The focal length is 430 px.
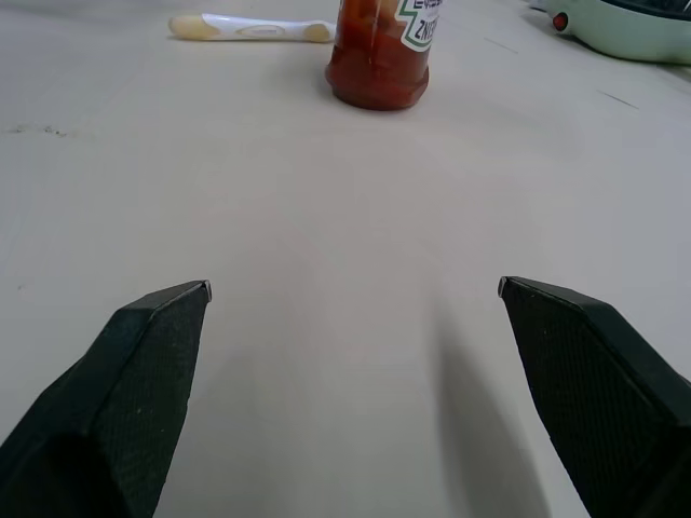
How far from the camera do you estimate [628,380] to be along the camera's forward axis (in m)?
0.061

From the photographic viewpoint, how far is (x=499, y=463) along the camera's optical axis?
0.101 m

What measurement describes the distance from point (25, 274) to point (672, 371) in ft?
0.507

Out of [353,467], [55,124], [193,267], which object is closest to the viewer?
[353,467]

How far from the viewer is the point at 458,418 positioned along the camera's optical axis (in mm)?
109

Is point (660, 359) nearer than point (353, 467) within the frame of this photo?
Yes

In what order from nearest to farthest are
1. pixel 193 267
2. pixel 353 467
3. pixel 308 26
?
pixel 353 467 < pixel 193 267 < pixel 308 26

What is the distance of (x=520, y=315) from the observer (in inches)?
3.75

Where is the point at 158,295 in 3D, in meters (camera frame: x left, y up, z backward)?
(0.036, -0.007, -0.084)

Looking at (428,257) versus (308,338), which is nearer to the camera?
(308,338)

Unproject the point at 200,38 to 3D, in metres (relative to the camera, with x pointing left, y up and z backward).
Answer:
(0.094, 0.147, -0.284)

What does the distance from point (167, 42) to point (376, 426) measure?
280mm

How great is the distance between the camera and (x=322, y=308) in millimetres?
128

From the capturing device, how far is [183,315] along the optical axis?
0.275 ft

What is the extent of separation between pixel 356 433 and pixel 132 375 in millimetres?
58

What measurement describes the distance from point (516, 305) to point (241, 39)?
0.284 metres

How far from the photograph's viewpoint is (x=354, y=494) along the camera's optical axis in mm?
91

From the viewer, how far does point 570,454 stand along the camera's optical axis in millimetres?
73

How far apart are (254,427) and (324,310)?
4.2 centimetres

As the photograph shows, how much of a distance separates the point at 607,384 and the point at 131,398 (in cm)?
7.2

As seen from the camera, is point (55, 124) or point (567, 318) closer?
point (567, 318)

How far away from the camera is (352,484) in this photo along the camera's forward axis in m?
0.093

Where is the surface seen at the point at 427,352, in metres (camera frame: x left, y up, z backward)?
(-0.025, -0.027, -0.123)
